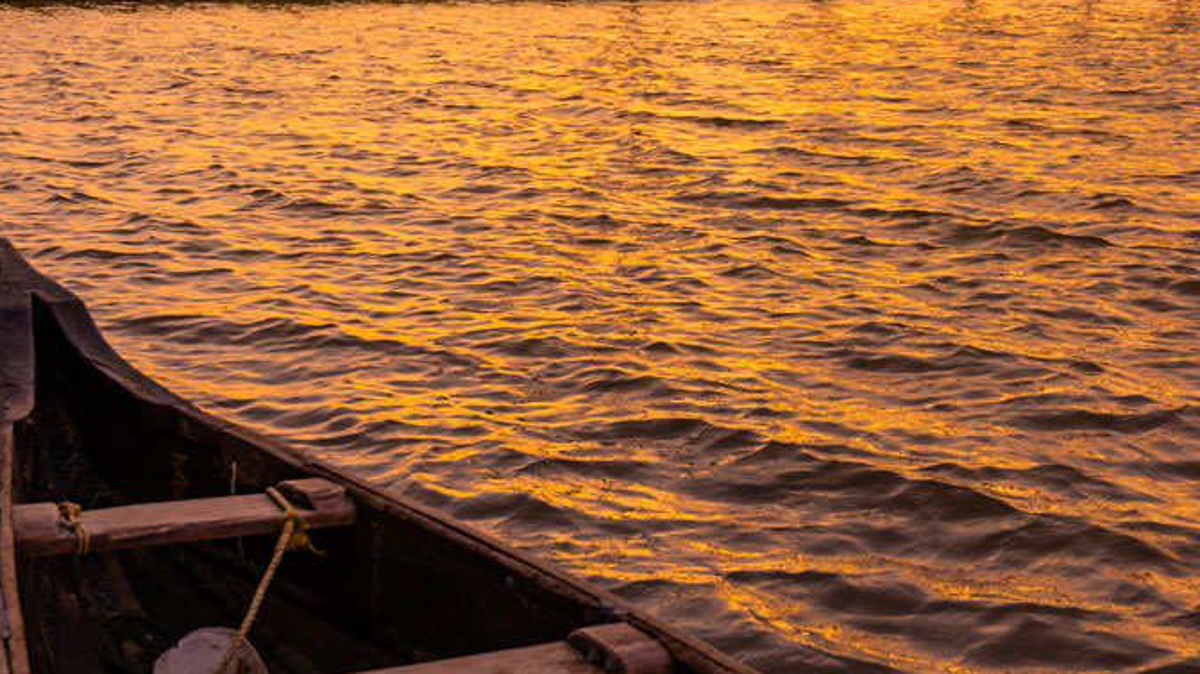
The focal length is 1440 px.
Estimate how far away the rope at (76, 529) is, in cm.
429.3
